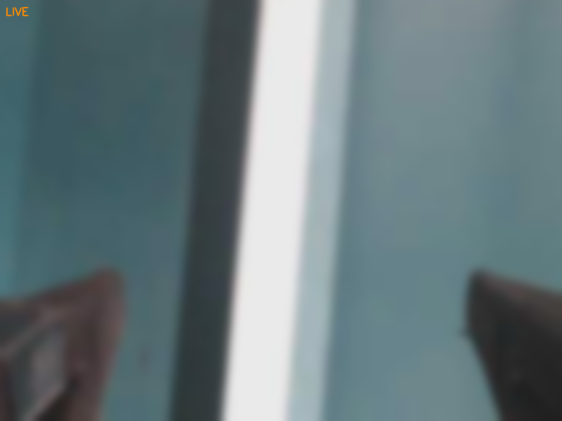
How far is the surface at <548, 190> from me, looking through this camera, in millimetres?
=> Approximately 275 millimetres
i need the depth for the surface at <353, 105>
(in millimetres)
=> Approximately 276 millimetres
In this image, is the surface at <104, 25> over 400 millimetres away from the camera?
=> No
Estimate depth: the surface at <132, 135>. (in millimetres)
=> Approximately 285 millimetres
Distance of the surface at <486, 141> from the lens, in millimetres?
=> Approximately 276 millimetres
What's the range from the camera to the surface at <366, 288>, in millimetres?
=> Approximately 271 millimetres
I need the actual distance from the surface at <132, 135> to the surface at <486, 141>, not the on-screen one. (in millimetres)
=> Approximately 102 millimetres
